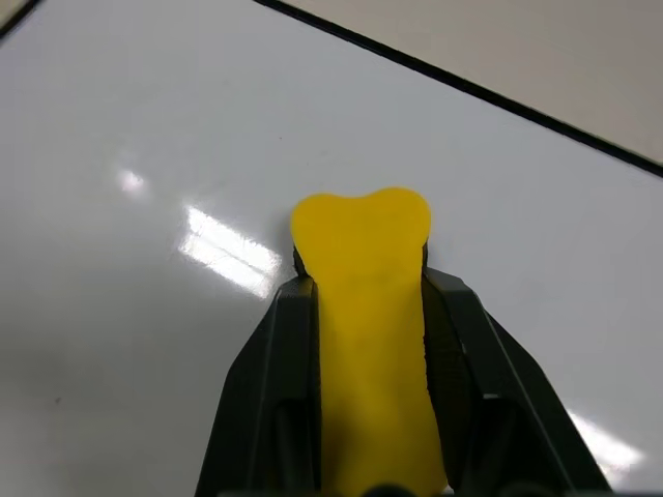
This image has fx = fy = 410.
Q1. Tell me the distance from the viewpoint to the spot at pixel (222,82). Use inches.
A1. It's 5.1 inches away.

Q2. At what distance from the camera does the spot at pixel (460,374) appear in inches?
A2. Its depth is about 2.6 inches.

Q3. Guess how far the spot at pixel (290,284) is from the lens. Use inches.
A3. Close to 3.7 inches.

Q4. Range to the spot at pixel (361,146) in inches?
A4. It's roughly 4.8 inches from the lens.

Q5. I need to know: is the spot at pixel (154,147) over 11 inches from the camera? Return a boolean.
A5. false

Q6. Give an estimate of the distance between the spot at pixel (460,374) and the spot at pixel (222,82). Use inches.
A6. I'd say 4.4 inches.

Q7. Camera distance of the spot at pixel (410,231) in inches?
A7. Its depth is about 3.9 inches.

